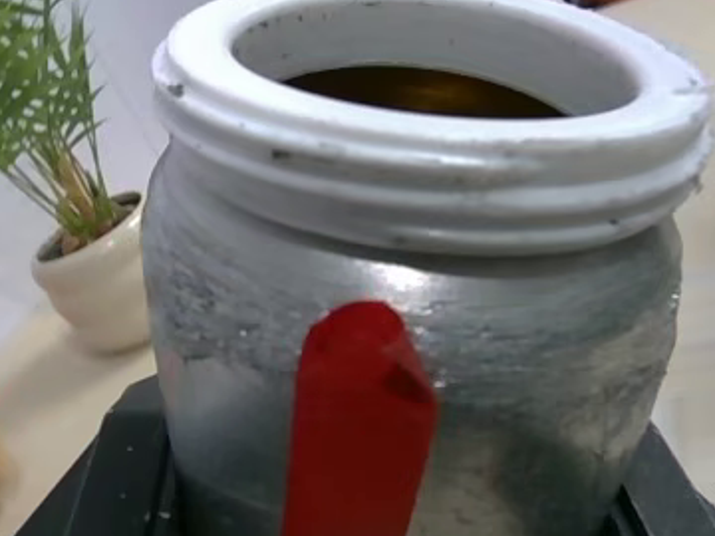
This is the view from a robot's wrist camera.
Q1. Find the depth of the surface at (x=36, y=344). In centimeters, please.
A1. Roughly 61.5 cm.

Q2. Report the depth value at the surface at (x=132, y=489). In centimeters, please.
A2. About 6.3 cm from the camera.

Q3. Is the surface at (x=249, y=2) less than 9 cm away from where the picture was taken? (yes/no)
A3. yes

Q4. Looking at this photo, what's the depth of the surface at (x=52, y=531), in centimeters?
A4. Maybe 6.0 cm.

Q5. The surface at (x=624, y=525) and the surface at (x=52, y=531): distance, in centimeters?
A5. Roughly 4.7 cm.

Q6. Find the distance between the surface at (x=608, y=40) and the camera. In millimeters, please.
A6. About 67 mm.

